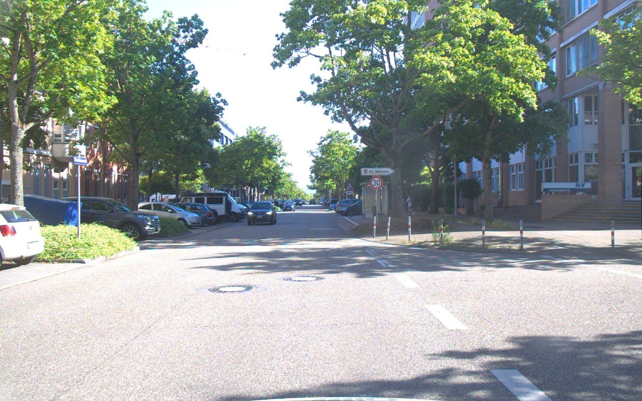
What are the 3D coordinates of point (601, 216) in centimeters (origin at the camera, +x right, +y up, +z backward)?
(1410, -95, -2770)

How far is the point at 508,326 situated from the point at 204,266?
26.0 ft

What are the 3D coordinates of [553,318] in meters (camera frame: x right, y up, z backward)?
(2.83, -1.45, -6.72)

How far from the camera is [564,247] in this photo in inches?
643

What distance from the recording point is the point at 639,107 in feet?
61.9

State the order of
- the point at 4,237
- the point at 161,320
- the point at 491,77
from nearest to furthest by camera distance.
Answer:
the point at 161,320 → the point at 4,237 → the point at 491,77

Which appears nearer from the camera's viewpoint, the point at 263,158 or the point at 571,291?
the point at 571,291

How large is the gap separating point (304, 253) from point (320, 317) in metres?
8.69

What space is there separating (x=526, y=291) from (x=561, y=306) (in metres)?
1.27

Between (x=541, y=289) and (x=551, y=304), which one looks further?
(x=541, y=289)

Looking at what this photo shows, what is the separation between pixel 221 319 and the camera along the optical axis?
22.6ft

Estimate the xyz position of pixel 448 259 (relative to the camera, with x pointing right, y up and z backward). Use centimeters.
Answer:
(309, -149, -1363)

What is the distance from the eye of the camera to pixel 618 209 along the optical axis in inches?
1099

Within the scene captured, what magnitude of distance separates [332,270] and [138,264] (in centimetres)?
531

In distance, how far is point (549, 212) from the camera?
1211 inches

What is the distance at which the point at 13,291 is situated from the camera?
31.9 ft

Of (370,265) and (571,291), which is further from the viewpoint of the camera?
(370,265)

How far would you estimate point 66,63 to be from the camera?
16573 millimetres

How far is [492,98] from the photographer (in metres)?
22.7

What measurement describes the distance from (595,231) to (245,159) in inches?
2065

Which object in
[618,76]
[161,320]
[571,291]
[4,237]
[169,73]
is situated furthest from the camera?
[169,73]

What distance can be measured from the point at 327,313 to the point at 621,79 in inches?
665

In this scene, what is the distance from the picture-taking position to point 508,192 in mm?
47326
